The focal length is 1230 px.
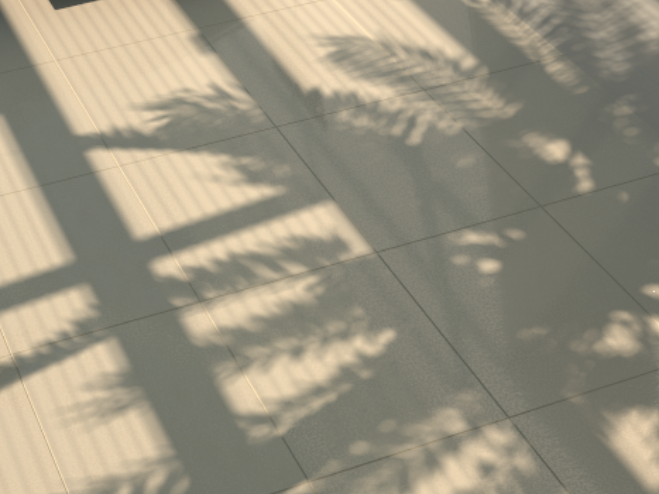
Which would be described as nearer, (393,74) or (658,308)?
(658,308)

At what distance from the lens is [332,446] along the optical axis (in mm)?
4523

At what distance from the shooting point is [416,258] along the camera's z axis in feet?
17.9

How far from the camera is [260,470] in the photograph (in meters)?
4.42

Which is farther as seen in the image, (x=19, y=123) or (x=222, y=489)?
(x=19, y=123)

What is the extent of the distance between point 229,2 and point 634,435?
12.8 ft

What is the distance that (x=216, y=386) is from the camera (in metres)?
4.79

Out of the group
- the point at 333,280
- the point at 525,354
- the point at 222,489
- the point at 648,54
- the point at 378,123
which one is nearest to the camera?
the point at 222,489

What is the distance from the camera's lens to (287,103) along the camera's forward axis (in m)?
6.49

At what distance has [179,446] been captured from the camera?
178 inches

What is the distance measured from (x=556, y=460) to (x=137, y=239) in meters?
2.16

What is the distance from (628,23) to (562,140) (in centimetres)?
127

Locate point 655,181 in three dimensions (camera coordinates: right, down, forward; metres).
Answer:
(1.49, -0.28, 5.93)

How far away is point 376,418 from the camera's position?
4647 mm

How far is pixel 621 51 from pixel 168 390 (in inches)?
134

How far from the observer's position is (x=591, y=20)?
7.18m

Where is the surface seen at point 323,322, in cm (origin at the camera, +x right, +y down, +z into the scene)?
(-2, 31, 510)

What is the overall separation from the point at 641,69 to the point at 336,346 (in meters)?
2.68

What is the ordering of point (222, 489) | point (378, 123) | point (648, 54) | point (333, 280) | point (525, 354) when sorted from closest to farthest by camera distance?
1. point (222, 489)
2. point (525, 354)
3. point (333, 280)
4. point (378, 123)
5. point (648, 54)

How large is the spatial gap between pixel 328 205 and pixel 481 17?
1.97 meters

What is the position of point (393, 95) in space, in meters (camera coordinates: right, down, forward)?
(0.31, -0.75, 6.55)

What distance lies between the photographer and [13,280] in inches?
209
